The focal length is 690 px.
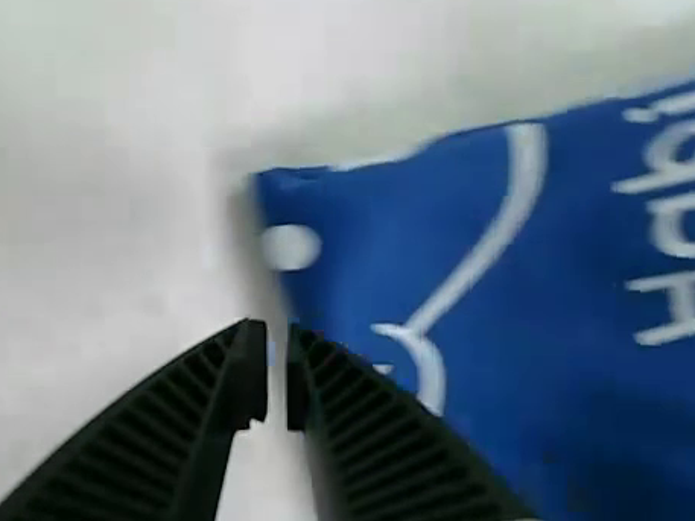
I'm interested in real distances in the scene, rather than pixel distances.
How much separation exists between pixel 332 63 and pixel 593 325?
88 mm

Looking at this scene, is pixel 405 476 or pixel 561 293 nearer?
pixel 405 476

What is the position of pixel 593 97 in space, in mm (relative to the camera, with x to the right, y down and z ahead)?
(55, -37, 159)

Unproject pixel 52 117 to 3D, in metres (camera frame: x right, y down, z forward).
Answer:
(-0.067, -0.033, 0.152)

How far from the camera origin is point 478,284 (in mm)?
166

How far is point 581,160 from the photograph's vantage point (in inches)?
6.25

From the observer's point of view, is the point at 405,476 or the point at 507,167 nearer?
the point at 405,476

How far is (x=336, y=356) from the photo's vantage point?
0.12 m

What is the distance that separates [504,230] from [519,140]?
0.02 meters

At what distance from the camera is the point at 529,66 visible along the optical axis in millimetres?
156

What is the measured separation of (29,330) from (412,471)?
113 millimetres

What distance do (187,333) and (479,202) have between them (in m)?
0.08

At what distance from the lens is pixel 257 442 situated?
17.6 cm

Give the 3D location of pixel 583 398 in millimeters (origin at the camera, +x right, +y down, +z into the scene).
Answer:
(58, 34, 175)

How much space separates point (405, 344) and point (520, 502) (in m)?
0.08

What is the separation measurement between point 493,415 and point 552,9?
96mm

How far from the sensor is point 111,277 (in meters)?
0.16

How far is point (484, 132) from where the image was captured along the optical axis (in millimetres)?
157

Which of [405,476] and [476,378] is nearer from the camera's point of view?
[405,476]

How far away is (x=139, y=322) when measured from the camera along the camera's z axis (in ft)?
0.54

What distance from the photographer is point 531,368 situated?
17.3 cm
